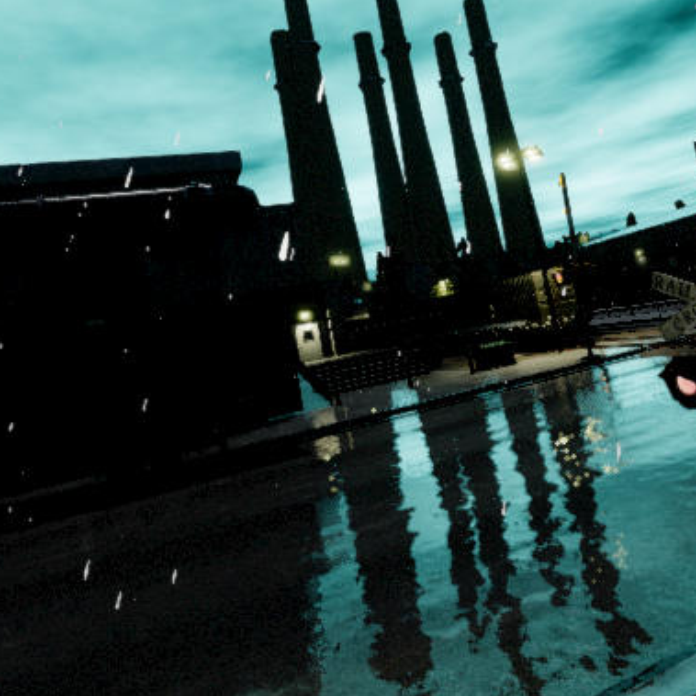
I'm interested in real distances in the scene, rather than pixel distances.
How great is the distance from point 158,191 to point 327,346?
19.3m

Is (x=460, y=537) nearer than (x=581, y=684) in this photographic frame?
No

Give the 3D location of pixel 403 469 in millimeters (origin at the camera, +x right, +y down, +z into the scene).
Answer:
(1227, 2515, 13123)

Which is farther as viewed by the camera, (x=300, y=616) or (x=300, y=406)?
(x=300, y=406)

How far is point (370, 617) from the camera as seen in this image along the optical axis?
6.92 meters

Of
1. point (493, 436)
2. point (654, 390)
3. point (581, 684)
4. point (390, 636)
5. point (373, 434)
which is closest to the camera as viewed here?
point (581, 684)

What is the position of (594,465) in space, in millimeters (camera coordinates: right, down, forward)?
(4361, 2012, 10516)

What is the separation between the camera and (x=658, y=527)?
7.49m

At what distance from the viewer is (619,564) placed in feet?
22.3

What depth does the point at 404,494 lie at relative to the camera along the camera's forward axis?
36.8ft

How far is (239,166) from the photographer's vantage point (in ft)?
74.3

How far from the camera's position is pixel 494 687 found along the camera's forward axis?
5248 millimetres

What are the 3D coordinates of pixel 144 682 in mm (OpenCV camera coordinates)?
(-2030, 3306, 6684)

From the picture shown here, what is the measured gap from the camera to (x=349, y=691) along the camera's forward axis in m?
5.68

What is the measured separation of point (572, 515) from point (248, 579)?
4.59m

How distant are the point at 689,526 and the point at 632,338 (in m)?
22.1

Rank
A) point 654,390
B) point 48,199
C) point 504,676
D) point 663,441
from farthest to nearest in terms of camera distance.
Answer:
point 48,199 → point 654,390 → point 663,441 → point 504,676

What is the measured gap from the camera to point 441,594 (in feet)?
23.2

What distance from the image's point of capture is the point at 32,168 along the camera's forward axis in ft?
67.5

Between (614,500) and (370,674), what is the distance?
4687 millimetres

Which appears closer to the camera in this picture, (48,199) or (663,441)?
(663,441)

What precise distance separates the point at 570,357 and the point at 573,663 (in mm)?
21685

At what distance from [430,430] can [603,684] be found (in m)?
11.8
